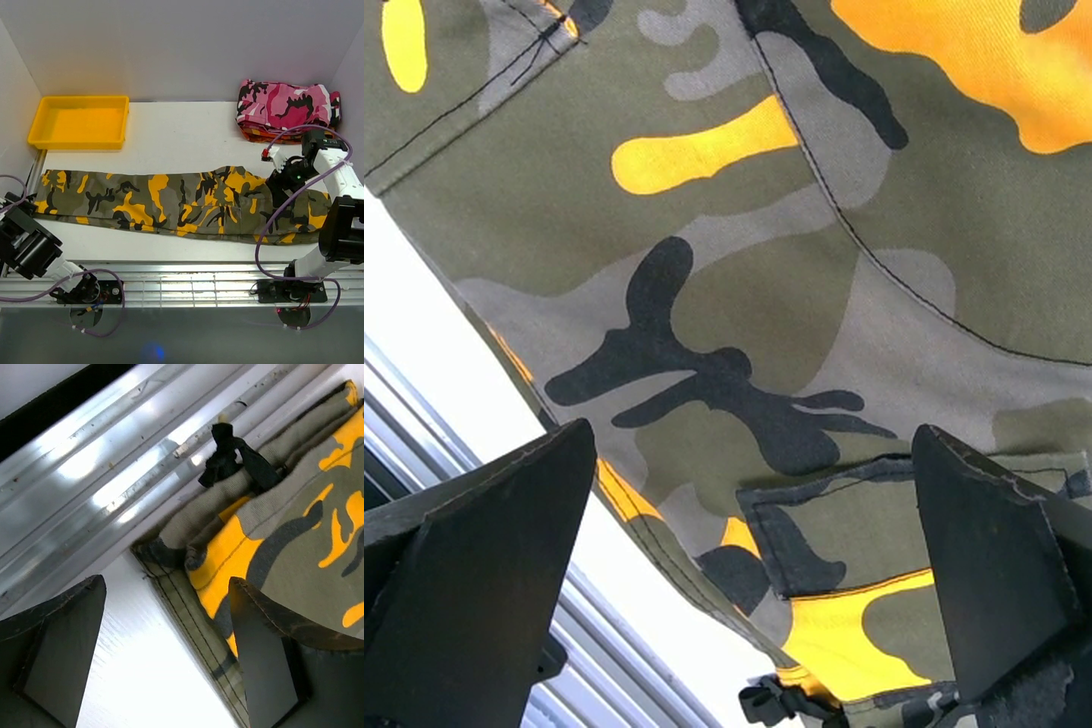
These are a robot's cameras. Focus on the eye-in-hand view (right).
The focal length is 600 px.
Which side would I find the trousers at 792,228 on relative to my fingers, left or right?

right

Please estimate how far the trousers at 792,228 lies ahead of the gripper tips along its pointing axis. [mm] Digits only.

81

